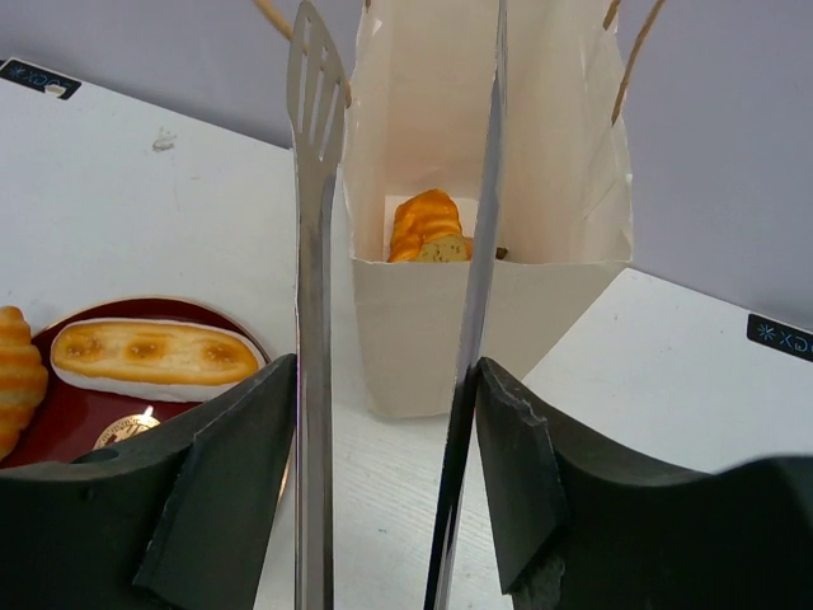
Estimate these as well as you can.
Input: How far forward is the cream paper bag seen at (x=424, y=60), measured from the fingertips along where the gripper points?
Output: 34.7 cm.
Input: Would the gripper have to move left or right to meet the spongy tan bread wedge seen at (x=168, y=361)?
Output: Left.
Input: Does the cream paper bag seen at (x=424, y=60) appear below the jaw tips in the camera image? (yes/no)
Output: No.
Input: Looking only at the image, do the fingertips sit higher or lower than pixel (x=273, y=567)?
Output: Higher.
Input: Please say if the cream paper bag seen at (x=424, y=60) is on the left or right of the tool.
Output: Right.
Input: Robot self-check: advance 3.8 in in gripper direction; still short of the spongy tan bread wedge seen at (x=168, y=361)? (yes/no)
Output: Yes.
